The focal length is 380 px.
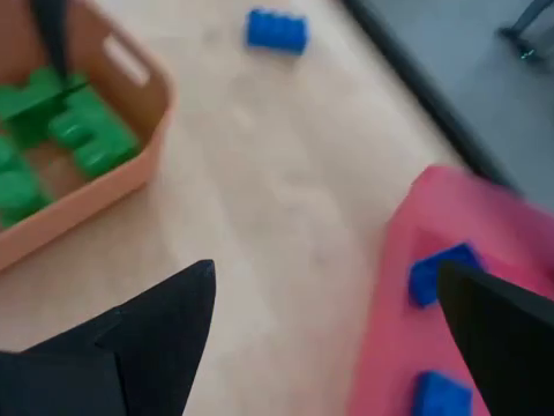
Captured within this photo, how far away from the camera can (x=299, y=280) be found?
27.8 cm

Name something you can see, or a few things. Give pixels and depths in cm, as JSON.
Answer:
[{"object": "pink tray", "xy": [473, 231], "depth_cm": 31.4}]

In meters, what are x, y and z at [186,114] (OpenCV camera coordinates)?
(-0.079, -0.082, 0.330)

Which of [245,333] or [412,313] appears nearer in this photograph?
[245,333]

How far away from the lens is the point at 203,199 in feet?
0.962

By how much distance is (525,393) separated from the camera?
0.070m

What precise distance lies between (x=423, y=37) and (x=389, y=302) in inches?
84.28

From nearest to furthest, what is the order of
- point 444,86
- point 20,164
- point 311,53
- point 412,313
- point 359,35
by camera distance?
point 20,164
point 412,313
point 311,53
point 359,35
point 444,86

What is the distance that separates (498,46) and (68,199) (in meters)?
2.589

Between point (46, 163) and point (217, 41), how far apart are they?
0.677 ft

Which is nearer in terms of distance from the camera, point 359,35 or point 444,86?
point 359,35

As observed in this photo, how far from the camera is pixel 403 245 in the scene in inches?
10.80

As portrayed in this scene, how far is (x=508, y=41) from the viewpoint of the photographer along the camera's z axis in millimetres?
2214

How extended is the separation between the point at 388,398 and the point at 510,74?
235.3 centimetres

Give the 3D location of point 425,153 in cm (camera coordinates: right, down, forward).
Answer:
(15.1, -5.6, 37.2)

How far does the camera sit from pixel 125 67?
0.269 meters

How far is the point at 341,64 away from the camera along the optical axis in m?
0.410

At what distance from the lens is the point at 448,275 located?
0.097m
